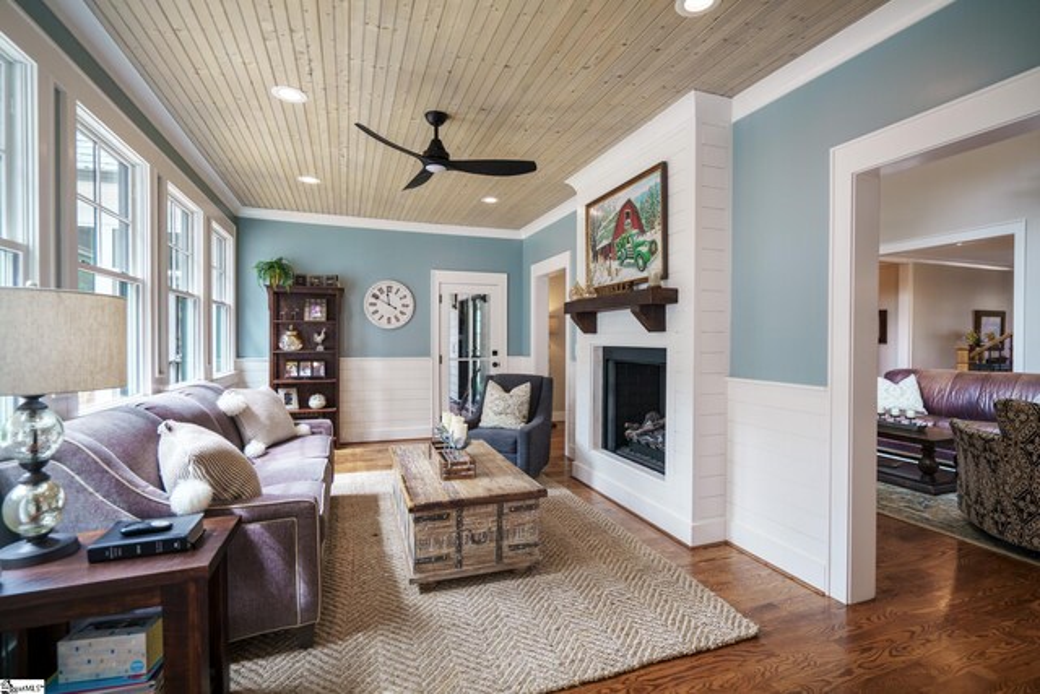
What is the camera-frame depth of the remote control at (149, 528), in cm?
147.5
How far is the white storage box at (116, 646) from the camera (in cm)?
141.1
